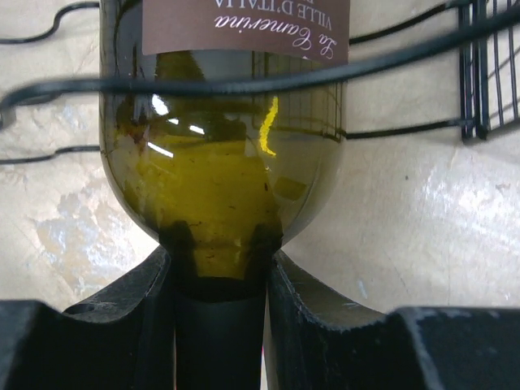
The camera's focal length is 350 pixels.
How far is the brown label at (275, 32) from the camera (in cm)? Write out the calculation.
True size ≈ 5.8 cm
Edges: (143, 32), (348, 32)
Size in pixels = 348 - 143 = 205 px
Distance = focal length · true size / size in pixels = 350 · 5.8 / 205 = 9.9 cm
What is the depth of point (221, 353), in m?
0.106
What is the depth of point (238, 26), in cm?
8.6
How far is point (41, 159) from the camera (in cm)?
23.2
